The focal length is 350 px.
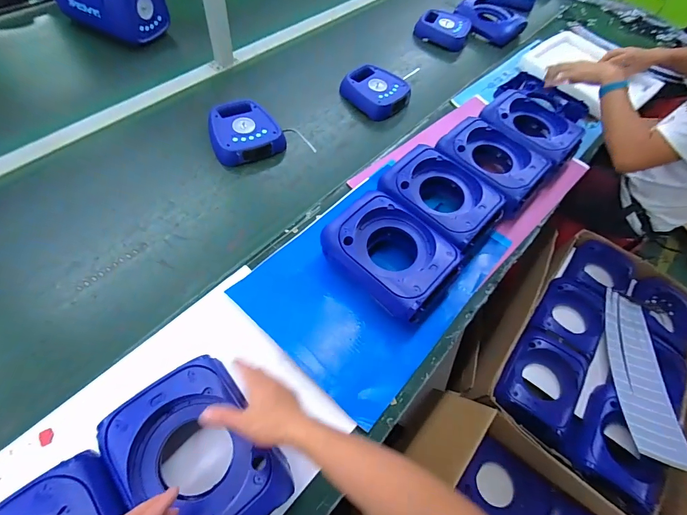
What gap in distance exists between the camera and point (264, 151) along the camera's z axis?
80.4 cm

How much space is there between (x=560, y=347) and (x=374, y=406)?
0.593m

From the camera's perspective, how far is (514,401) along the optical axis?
828mm

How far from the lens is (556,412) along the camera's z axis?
2.696 ft

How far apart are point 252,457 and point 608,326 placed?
954 mm

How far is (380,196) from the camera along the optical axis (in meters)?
0.663

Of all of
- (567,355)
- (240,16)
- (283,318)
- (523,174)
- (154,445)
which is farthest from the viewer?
(240,16)

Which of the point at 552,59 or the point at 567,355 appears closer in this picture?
the point at 567,355

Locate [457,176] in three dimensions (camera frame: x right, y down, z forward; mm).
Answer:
(234, -167, 729)

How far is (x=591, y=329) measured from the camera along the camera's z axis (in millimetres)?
947

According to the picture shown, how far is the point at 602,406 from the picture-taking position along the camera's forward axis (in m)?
0.827

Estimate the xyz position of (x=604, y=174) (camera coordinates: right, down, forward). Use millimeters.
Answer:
(786, -251, 1065)

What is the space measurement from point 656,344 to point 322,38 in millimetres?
1251

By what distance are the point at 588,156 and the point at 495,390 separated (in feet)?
2.083

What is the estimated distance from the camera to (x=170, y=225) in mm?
712

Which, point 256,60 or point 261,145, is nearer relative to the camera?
point 261,145

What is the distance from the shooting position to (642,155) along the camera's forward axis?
0.807m

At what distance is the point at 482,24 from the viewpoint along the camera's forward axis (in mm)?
1115

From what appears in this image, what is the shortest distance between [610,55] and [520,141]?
564 mm

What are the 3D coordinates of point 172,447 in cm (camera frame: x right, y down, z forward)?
(-24.9, 27.6, 51.4)

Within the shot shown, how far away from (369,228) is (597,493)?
77.1 centimetres

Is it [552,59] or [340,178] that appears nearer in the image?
[340,178]

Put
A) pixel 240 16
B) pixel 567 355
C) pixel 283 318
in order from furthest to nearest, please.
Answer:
1. pixel 240 16
2. pixel 567 355
3. pixel 283 318
